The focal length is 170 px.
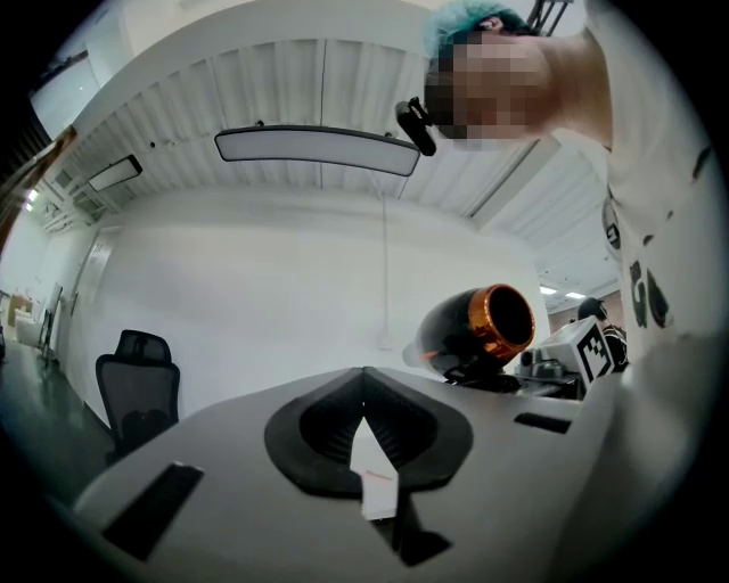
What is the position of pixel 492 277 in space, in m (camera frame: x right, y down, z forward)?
(1.178, -0.121, 1.366)

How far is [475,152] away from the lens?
0.982 m

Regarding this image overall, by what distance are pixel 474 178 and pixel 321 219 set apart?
4.500 ft

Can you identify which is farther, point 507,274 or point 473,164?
point 507,274

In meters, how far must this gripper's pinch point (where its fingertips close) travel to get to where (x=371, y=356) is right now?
0.907

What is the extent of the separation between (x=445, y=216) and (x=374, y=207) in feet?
2.436

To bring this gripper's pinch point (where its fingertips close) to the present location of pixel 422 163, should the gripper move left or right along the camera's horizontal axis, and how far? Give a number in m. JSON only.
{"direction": "right", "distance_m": 0.453}

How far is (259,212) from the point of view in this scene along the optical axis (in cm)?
121.4

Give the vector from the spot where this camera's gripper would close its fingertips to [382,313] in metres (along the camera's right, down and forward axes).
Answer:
(0.103, 0.093, 0.956)

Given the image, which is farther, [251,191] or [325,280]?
[251,191]

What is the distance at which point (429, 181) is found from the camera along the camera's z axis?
4.304 feet

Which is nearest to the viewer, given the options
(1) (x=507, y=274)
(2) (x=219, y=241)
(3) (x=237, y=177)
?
(2) (x=219, y=241)

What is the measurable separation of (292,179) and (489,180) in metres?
1.773

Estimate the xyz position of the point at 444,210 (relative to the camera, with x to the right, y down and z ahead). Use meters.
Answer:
(0.832, -0.834, 1.592)

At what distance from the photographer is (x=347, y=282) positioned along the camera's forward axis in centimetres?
110.7

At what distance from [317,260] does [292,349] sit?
23.28 inches

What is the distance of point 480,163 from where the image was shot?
106.1 centimetres

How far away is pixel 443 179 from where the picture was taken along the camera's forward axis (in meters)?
1.271

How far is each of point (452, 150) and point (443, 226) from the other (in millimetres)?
665

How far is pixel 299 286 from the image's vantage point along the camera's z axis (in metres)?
1.043

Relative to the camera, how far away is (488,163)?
41.08 inches

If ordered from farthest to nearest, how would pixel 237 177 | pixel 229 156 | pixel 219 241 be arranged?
pixel 237 177 → pixel 219 241 → pixel 229 156

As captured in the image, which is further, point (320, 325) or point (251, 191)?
point (251, 191)

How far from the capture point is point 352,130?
0.697 m

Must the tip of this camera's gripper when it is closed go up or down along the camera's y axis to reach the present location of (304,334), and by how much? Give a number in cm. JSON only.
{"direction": "down", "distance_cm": 19.9}

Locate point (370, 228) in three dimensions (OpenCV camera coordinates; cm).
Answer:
(5.0, -49.4, 131.7)

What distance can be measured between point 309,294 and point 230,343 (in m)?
0.562
